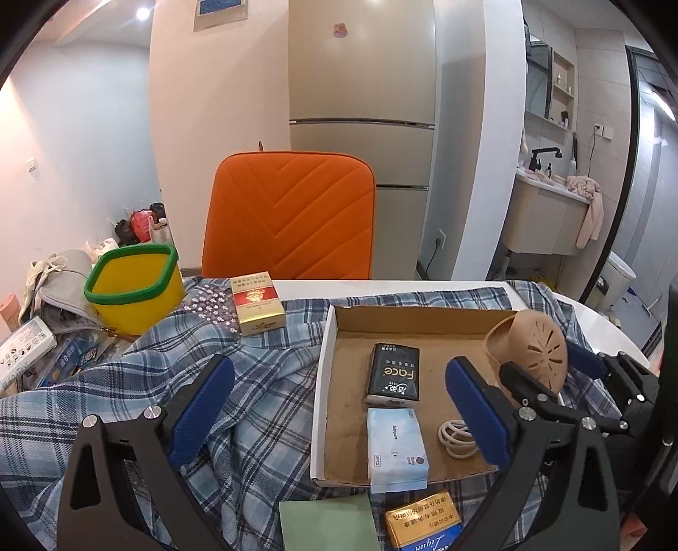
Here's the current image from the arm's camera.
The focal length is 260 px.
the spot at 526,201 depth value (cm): 101.7
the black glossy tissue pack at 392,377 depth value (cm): 22.8
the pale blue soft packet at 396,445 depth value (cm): 15.7
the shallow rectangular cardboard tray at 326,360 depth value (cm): 23.5
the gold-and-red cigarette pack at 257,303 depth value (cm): 30.1
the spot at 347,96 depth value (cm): 70.3
